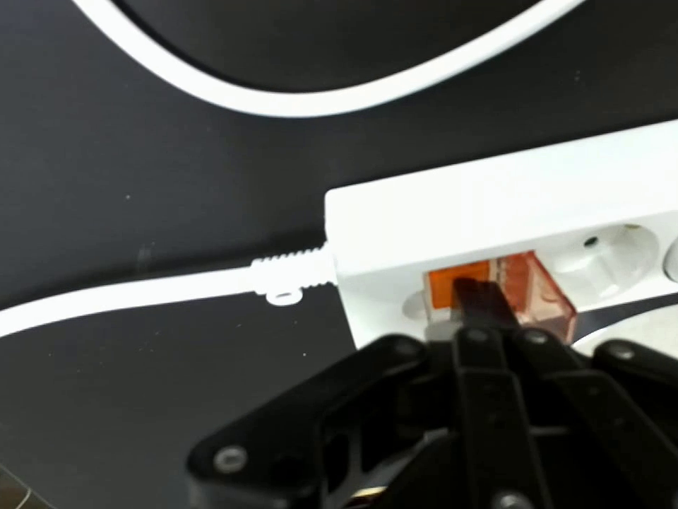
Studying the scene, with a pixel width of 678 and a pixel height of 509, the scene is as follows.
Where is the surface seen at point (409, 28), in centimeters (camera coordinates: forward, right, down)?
(14.4, 2.0, -6.3)

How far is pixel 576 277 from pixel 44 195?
0.587ft

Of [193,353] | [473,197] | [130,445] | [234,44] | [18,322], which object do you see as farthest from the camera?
[130,445]

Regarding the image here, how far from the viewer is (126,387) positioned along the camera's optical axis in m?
0.25

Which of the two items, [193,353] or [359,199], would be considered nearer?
[359,199]

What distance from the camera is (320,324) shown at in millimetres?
236

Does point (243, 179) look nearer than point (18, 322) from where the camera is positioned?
Yes

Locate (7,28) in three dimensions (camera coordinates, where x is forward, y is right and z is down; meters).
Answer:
(0.139, -0.083, -0.057)

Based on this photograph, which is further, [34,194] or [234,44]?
[34,194]

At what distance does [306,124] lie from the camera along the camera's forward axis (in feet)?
0.54

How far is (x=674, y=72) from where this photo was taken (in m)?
0.16

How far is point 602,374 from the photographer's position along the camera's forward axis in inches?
3.93

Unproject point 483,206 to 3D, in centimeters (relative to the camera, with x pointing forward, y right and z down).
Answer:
(16.3, 4.6, -1.6)

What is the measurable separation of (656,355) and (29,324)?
212 millimetres

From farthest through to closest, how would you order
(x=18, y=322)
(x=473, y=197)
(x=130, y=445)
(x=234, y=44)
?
(x=130, y=445)
(x=18, y=322)
(x=473, y=197)
(x=234, y=44)

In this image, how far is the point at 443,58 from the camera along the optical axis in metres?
0.15

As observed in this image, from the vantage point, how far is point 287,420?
96 millimetres

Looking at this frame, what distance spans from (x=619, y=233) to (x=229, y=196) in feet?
0.43

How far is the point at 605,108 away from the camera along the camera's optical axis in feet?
0.55

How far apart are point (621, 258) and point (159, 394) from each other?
216mm

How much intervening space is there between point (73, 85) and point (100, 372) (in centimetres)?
14.1

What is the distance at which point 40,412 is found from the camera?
0.861 ft

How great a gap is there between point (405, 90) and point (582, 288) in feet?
0.30
